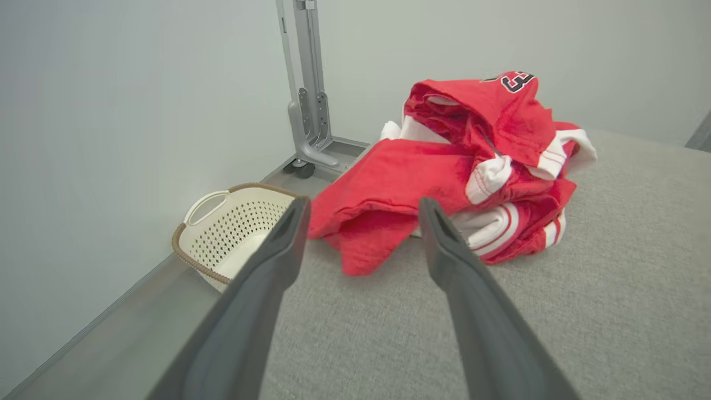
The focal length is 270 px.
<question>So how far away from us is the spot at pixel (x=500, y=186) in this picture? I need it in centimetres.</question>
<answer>~18.2 centimetres.</answer>
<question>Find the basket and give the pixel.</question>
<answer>(x=223, y=223)</answer>
